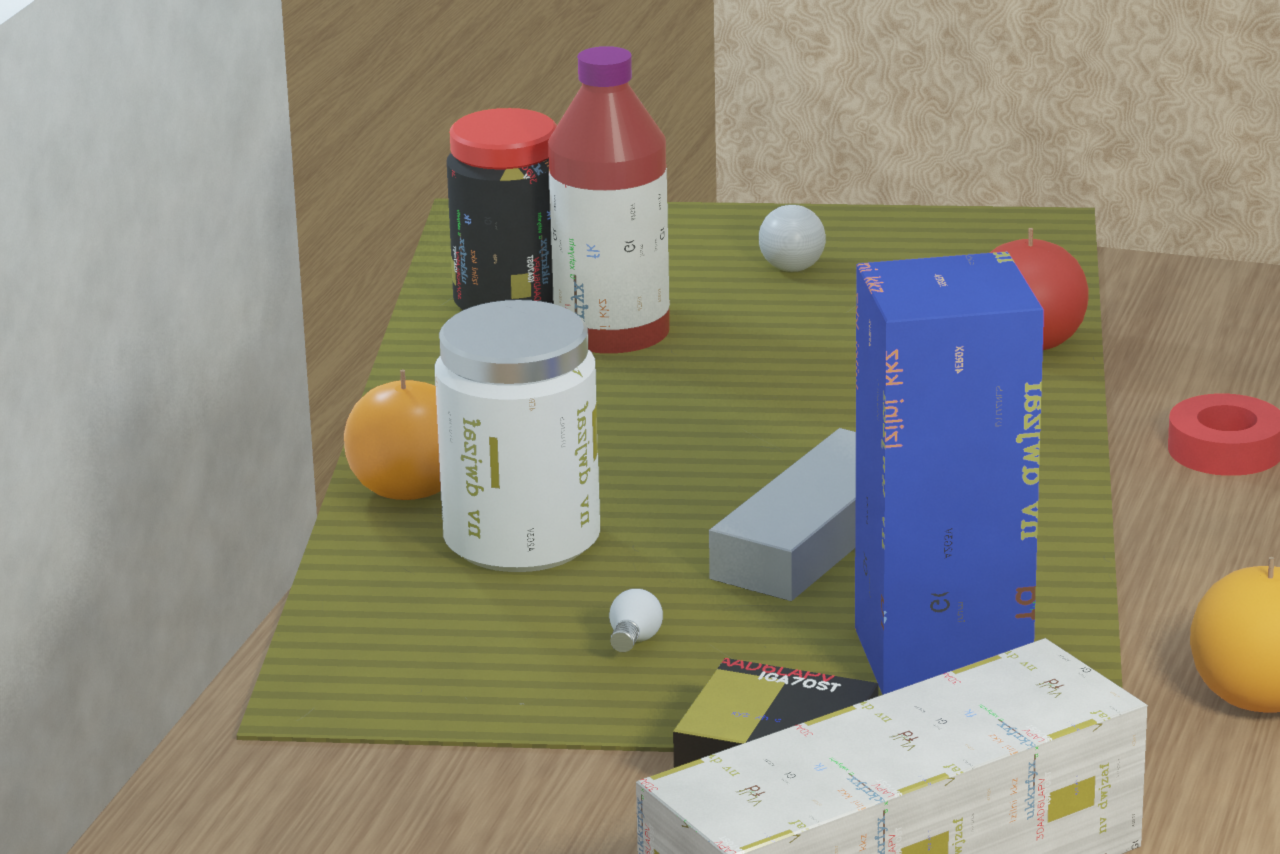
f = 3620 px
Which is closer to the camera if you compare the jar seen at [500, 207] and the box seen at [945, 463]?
the box

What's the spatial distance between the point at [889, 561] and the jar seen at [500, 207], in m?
0.47m

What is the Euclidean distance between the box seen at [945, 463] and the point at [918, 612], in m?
0.08m

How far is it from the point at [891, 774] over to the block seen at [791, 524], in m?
0.31m

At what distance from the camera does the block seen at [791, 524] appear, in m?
1.81m

